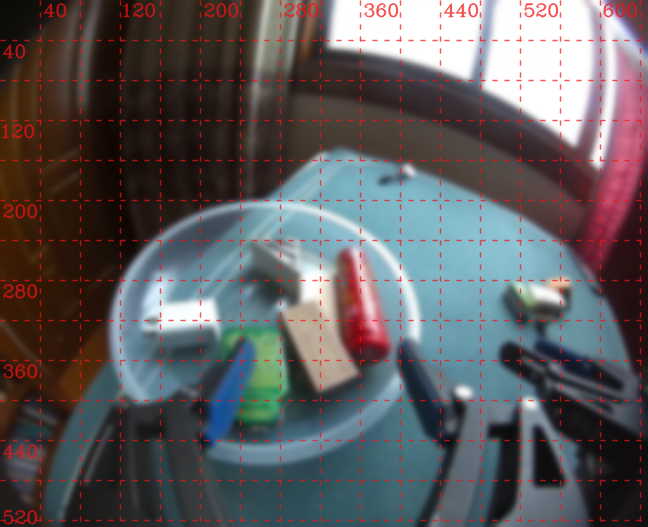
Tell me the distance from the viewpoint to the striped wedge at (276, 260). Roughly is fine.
19 centimetres
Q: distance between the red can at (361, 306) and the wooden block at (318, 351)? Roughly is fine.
4 centimetres
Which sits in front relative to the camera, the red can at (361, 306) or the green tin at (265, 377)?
The green tin
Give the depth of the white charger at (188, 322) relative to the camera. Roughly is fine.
14 centimetres
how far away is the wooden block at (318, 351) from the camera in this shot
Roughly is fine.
14 centimetres
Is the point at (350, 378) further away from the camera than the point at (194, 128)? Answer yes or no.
No
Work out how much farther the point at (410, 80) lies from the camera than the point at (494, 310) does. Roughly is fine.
28 centimetres
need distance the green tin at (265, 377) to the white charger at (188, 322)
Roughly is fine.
6 centimetres
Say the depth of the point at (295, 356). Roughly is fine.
14 centimetres
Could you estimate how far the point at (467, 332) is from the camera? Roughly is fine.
20 centimetres
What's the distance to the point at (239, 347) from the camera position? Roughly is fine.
10 centimetres
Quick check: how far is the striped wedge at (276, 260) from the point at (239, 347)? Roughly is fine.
10 centimetres
